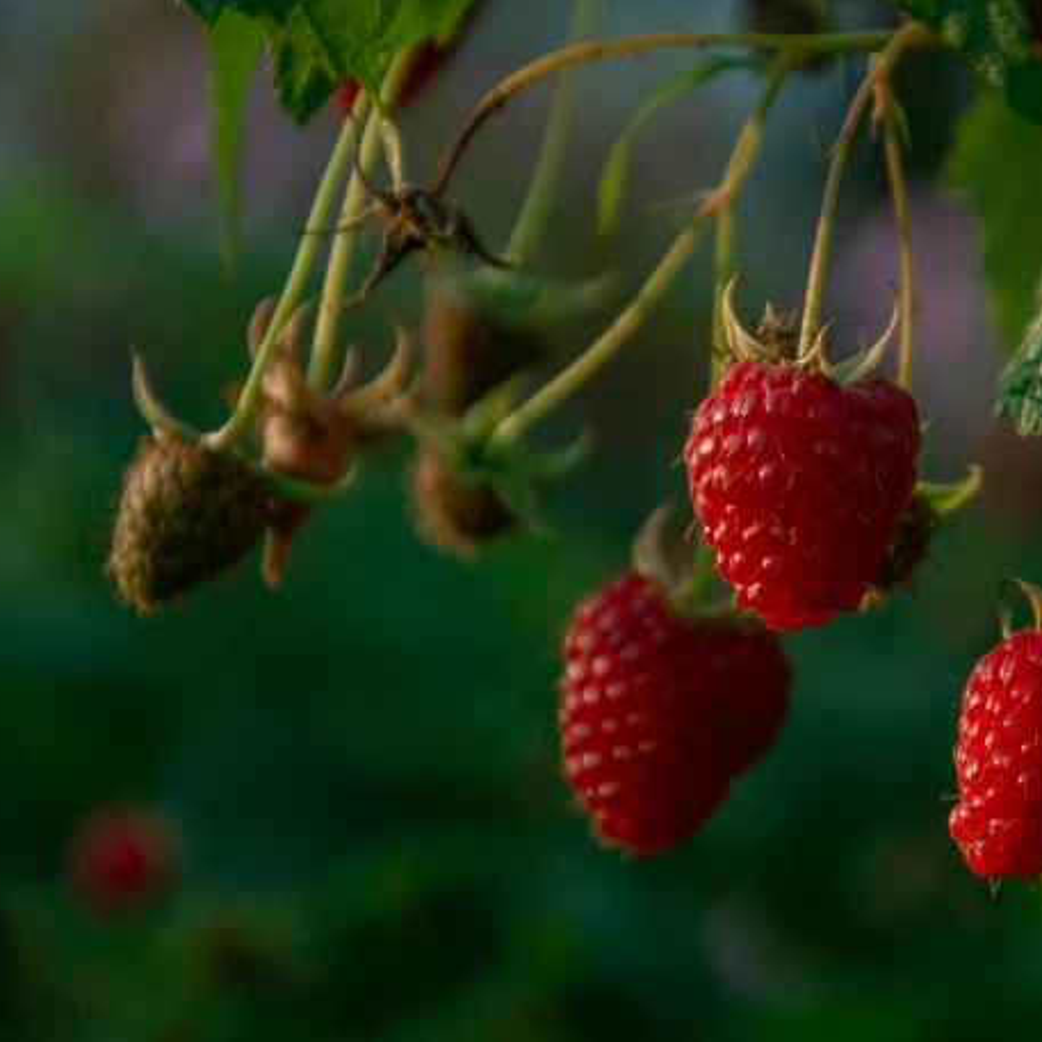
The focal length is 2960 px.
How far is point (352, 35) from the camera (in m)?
0.231
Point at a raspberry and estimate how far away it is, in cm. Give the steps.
Position in the image: (662, 712)
Edges: (646, 853), (664, 591)
Size in pixels = sqrt((664 - 646)**2 + (853 - 591)**2) = 263 px
Real size ~ 2.3 cm
Distance = focal length * real size / size in pixels = 2960 * 2.3 / 263 = 25.9 cm
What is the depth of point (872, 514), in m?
0.218
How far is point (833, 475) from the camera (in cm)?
21.8
